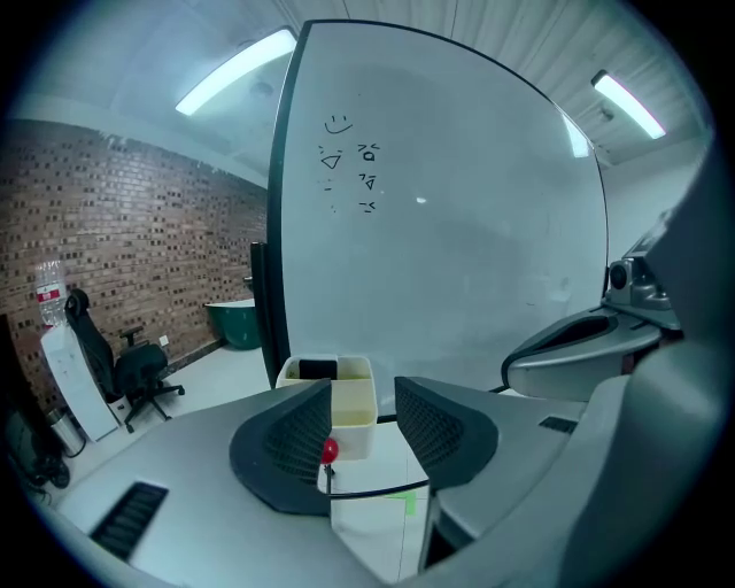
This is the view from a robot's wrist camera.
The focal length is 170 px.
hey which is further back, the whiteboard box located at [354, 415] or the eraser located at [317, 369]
The eraser.
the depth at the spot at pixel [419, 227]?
23.5 cm.
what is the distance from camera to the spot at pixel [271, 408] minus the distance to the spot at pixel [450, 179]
-16.1 cm.
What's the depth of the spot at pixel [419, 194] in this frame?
22.7 cm.
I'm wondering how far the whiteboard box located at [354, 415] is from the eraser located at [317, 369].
7.8 cm.
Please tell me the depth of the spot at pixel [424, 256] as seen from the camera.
24.3 cm.
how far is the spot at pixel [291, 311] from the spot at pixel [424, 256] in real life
20.8 cm.
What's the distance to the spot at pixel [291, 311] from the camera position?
23.4 cm.
